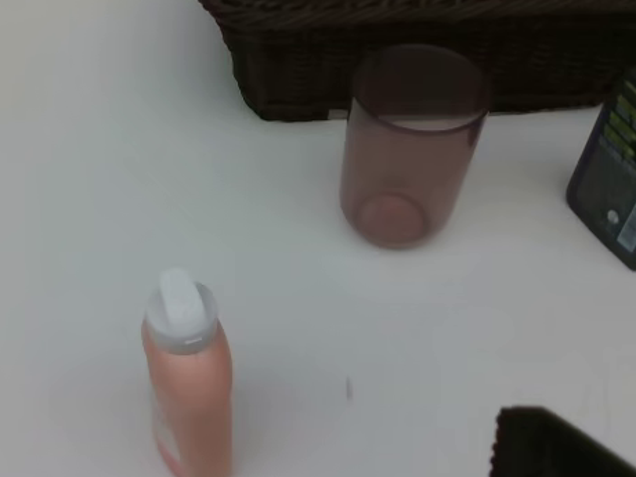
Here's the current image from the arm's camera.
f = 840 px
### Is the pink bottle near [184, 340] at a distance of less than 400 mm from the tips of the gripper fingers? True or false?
True.

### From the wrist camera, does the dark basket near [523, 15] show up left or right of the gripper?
right

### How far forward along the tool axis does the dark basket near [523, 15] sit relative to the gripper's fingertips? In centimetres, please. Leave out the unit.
36.4

